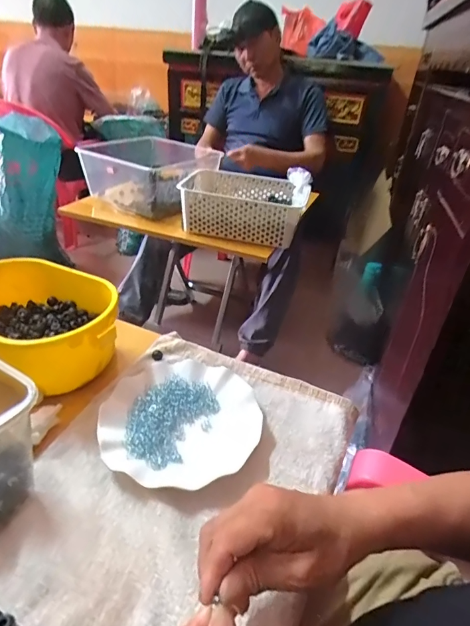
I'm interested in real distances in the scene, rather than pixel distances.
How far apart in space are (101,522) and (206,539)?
14.0cm

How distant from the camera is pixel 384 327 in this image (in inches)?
55.24

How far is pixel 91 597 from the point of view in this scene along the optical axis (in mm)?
326

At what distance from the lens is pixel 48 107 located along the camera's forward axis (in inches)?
68.51

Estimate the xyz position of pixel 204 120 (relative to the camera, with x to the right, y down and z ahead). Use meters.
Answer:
(-0.131, -0.836, 1.717)

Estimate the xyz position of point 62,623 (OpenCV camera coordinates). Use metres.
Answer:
(-0.135, 0.243, 0.310)

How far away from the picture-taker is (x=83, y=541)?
363 millimetres

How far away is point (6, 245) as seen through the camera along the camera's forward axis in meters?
1.616

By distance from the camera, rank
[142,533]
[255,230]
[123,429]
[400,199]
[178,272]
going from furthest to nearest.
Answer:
1. [178,272]
2. [400,199]
3. [255,230]
4. [123,429]
5. [142,533]

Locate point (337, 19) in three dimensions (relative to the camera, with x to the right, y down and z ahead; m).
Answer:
(0.416, -1.192, 1.607)

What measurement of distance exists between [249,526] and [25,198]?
1.576 metres

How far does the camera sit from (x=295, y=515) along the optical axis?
0.904 ft

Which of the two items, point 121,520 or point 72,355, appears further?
point 72,355

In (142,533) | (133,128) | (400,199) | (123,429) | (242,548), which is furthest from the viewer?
(133,128)

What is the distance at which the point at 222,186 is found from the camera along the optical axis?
108.6 cm

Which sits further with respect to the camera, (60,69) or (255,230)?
(60,69)

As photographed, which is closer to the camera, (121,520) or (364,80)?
(121,520)

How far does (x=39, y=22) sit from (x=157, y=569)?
7.414 ft

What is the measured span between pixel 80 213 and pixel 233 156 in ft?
1.919

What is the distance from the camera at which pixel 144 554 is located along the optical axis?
1.167ft

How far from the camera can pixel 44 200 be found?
1.576m

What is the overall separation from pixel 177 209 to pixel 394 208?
0.825m

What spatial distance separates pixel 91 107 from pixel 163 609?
2109 millimetres
